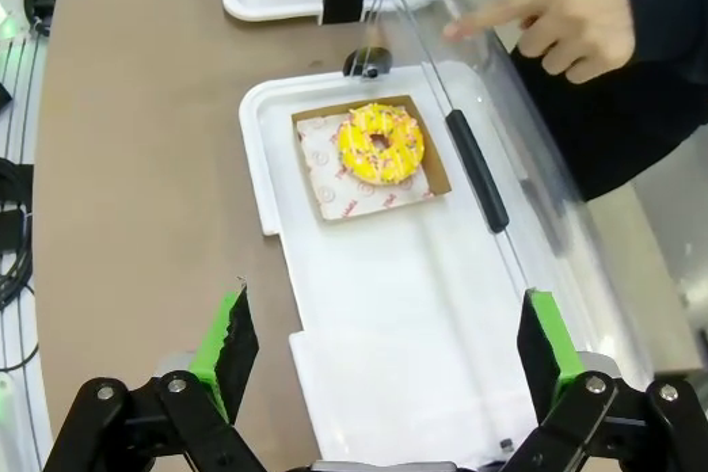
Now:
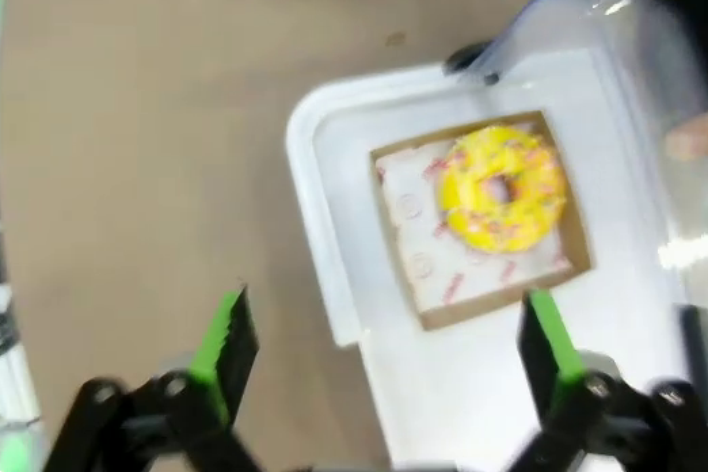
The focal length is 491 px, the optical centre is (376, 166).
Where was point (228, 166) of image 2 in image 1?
[200, 131]
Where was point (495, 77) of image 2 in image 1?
[374, 73]
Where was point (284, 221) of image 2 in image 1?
[234, 164]
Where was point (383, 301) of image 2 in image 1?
[299, 214]
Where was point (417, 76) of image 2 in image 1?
[326, 77]
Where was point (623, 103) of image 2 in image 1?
[481, 99]
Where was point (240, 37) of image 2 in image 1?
[214, 59]
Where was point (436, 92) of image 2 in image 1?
[338, 86]
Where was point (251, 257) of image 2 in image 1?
[211, 185]
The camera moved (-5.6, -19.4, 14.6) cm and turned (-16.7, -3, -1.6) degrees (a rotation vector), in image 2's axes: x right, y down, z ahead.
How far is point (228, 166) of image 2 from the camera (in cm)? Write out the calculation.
Match in image 1: (200, 131)
Lens distortion: too large to triangulate
Depth ≈ 35.4 cm
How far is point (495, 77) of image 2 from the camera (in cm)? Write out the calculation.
Match in image 1: (374, 73)
Lens distortion: small
With the camera's turn undone = (374, 73) rotated by (16.7, 3, 1.6) degrees = (406, -89)
Disparity in y = -89 - 77 = -166 px
Pixels from centre = -89 - 166 = -255 px
Depth = (focal length * move down - pixels from centre * move ahead) / disparity = (491 * (-19.4) - (-255) * 14.6) / (-166) = (-9525.4 - (-3723)) / (-166) = -5802.4 / (-166) = 35.0 cm
